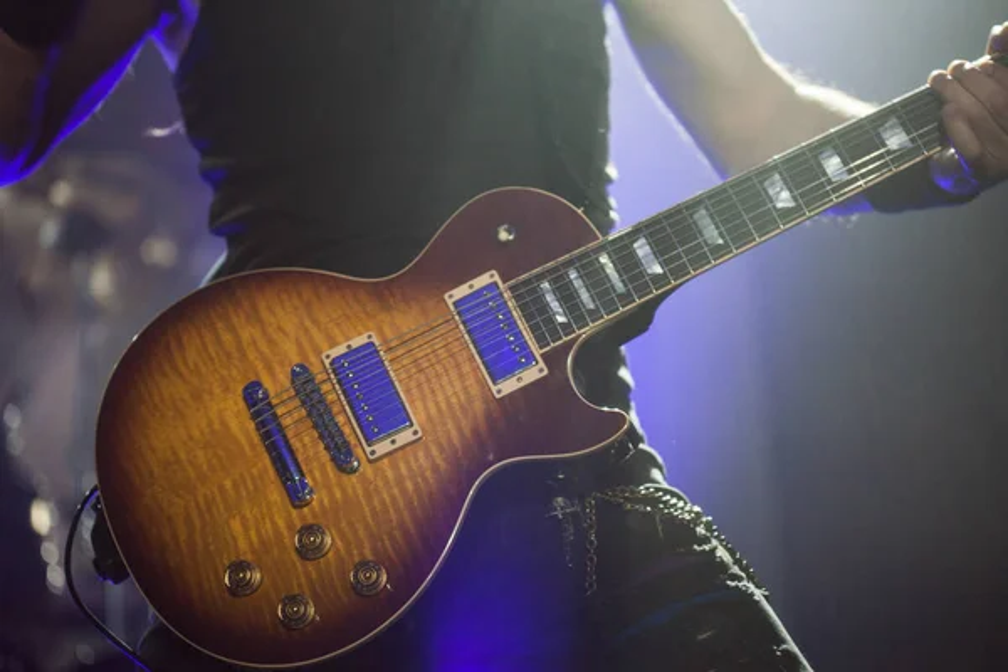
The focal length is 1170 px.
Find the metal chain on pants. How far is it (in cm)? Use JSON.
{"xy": [659, 511], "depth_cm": 93.7}
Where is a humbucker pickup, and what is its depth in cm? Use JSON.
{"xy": [372, 397], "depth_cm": 88.7}
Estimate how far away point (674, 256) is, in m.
0.962
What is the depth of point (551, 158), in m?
1.022
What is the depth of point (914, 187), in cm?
103.7
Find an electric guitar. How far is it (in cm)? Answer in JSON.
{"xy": [405, 395], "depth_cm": 89.3}
